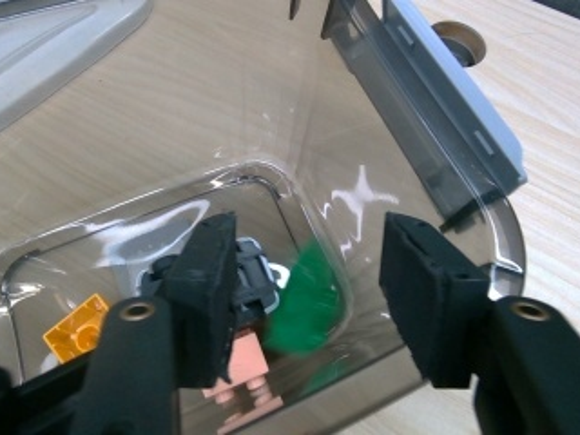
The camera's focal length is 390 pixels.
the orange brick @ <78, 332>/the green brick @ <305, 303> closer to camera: The orange brick.
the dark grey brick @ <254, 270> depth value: 19.5 centimeters.
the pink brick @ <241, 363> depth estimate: 18.2 centimeters.
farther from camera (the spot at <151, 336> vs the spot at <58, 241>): The spot at <58, 241>.
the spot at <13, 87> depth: 25.9 centimeters.
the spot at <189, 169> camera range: 25.9 centimeters.
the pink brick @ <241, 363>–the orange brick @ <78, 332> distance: 8.4 centimeters.
